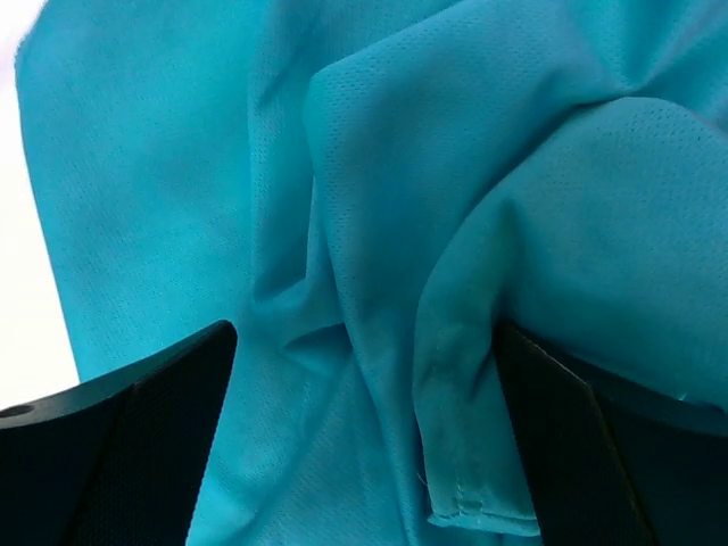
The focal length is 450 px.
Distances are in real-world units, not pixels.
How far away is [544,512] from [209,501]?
0.109 m

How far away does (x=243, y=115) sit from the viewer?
0.504 feet

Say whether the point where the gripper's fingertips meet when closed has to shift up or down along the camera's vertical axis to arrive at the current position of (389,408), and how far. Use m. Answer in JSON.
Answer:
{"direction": "down", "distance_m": 0.024}

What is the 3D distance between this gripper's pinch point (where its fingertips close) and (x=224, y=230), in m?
0.060

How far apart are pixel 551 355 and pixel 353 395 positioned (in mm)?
65

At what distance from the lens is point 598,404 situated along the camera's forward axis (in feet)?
0.268

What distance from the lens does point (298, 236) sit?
0.149 metres

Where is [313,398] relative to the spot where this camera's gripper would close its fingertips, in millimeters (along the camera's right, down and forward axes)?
(-18, 25, 3)

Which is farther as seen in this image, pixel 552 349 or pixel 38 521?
pixel 552 349

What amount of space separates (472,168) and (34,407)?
4.64 inches

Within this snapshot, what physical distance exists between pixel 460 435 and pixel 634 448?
6.6cm

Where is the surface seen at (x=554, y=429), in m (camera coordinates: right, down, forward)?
(0.042, 0.035, 0.100)

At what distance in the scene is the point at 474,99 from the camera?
0.125 m

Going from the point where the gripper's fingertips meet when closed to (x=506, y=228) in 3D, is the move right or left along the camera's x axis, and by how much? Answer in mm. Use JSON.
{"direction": "right", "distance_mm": 41}

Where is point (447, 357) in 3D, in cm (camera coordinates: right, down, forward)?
(2.3, 2.4, 13.3)

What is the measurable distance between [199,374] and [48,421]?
51 mm

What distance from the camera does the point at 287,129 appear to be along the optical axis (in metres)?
0.143

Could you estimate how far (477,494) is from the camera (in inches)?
4.95

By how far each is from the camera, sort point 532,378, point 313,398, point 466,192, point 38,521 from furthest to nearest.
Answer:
point 313,398
point 466,192
point 532,378
point 38,521

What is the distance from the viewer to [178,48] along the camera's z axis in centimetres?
15.5

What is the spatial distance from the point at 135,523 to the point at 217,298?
8.2 centimetres

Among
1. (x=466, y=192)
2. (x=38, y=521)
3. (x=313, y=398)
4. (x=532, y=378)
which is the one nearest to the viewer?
(x=38, y=521)

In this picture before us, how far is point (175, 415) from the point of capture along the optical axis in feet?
0.338

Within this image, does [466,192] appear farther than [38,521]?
Yes

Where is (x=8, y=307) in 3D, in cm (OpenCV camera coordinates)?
(-14.4, 1.2, 17.5)

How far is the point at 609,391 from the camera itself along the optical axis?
8.6 cm
